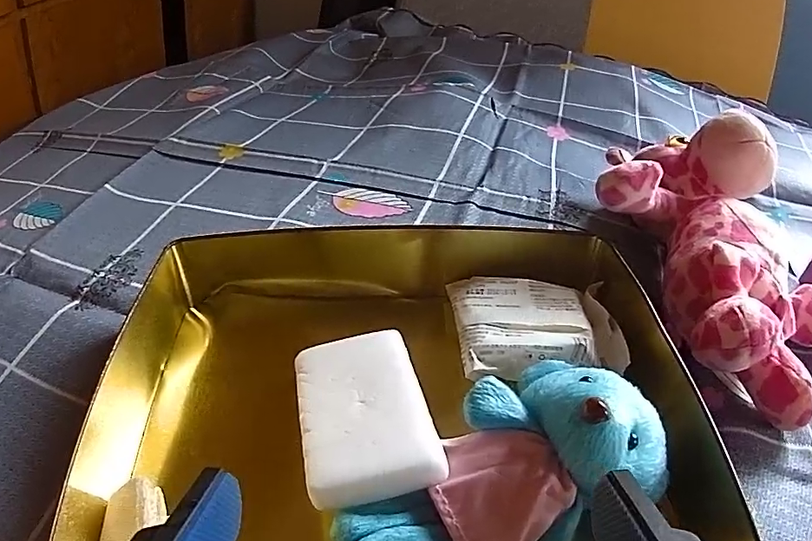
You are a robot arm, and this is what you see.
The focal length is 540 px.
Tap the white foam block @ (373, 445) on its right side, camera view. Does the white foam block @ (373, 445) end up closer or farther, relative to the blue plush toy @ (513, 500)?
farther
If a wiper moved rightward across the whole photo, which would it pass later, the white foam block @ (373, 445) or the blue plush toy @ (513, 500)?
the blue plush toy
